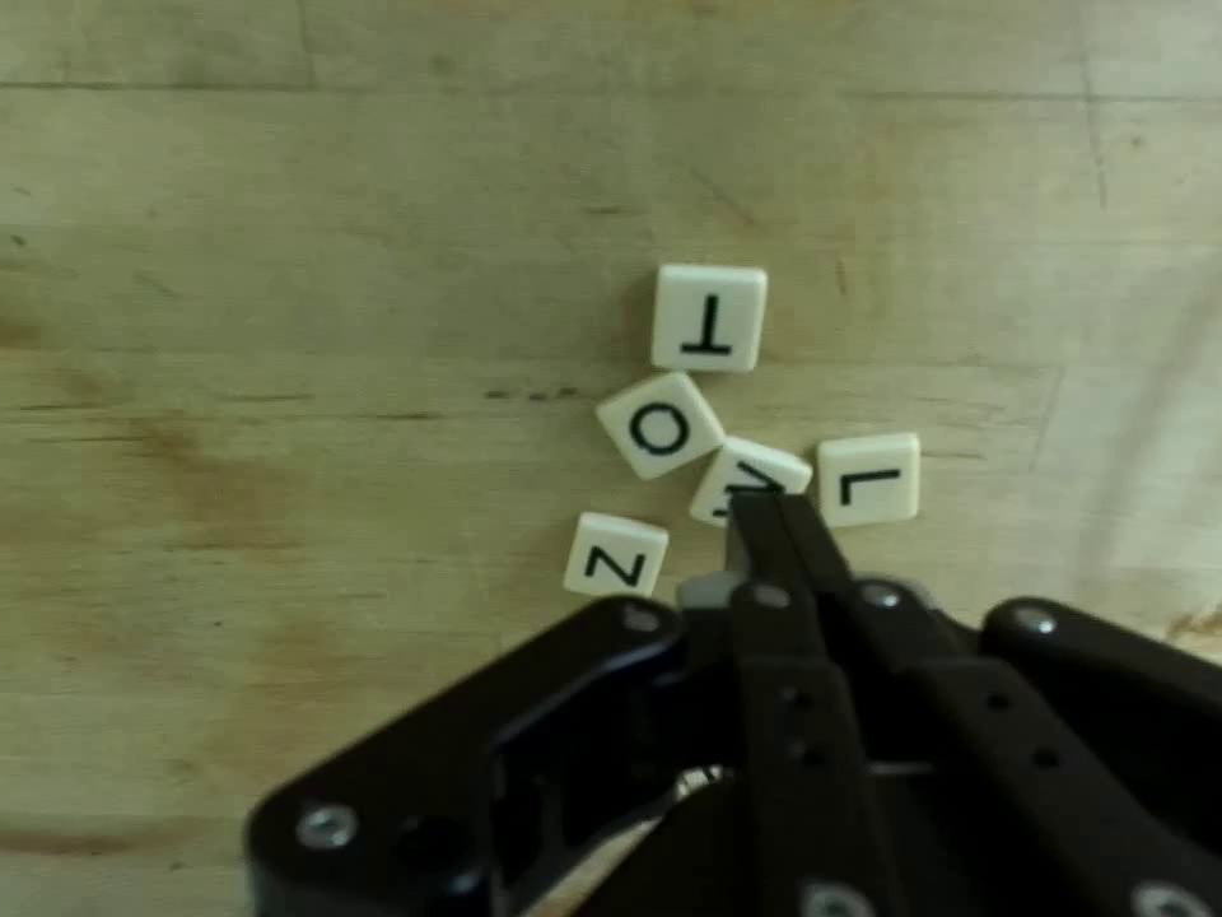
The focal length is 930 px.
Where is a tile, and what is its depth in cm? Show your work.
Location: (616, 555)
Endpoints: (570, 548), (659, 570)
Size in pixels = sqrt((659 - 570)^2 + (570 - 548)^2) = 92 px
Physical size ≈ 1.9 cm
Distance from the camera = focal length * physical size / size in pixels = 930 * 1.9 / 92 = 19.2 cm
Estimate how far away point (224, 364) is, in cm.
17.5
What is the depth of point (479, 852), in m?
0.086
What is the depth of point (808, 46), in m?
0.142
